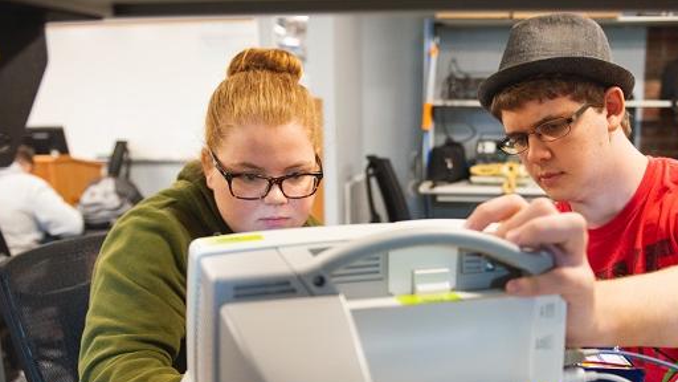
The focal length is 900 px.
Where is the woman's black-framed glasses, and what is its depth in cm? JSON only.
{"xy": [266, 183], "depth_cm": 123.6}
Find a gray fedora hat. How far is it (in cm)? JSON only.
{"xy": [556, 55], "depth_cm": 135.1}
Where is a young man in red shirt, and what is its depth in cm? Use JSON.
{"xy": [627, 212], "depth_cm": 145.3}
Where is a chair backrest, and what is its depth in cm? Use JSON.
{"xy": [54, 348], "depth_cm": 133.2}
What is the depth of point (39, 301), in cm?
132.1
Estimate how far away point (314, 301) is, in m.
0.828
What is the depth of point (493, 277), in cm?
90.0
